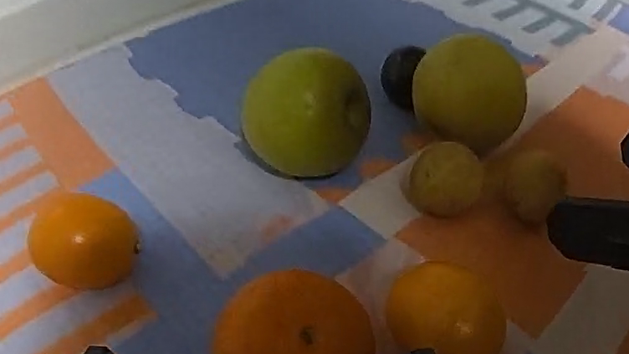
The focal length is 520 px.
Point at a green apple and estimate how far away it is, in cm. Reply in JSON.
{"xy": [304, 106], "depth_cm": 17.2}
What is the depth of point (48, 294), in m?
0.167
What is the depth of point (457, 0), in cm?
32.3
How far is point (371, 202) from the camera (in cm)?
18.8
